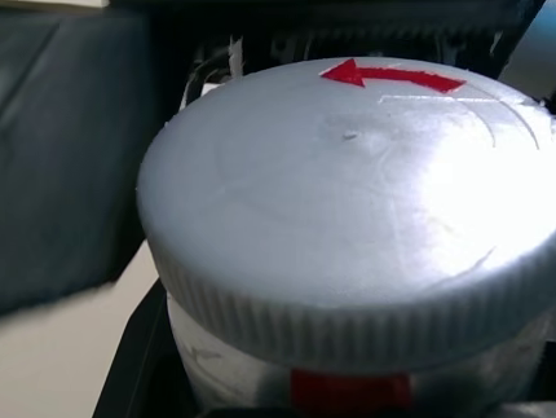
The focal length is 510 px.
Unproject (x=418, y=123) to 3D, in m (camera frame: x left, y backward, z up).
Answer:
(-0.021, -0.075, 0.013)

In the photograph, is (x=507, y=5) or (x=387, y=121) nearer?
(x=387, y=121)

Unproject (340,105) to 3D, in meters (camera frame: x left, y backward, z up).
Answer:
(-0.010, -0.081, 0.016)

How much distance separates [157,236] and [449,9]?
0.271ft

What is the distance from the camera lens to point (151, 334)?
8.6 cm

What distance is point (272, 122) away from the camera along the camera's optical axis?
0.258 ft

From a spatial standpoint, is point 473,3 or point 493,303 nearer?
point 493,303

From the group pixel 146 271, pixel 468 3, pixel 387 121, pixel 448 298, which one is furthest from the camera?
pixel 146 271

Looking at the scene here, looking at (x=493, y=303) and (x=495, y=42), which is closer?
(x=493, y=303)

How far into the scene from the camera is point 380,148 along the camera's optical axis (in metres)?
0.072

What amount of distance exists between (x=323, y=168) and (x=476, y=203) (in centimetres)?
2.0

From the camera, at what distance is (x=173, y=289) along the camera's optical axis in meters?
0.066

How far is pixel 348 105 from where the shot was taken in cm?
8.0

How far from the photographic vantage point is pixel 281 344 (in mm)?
58

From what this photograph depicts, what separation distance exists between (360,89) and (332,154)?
1.7cm

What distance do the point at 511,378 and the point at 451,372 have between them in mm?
13

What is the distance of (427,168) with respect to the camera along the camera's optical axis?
2.66 inches

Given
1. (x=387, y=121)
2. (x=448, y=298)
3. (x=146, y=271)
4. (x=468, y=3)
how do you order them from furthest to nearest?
(x=146, y=271) > (x=468, y=3) > (x=387, y=121) > (x=448, y=298)

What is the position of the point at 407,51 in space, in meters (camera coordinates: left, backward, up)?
(-0.030, -0.117, 0.037)

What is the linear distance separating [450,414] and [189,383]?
0.041 meters

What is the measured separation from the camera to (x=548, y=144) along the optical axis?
6.9 cm

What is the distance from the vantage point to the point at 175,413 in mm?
82
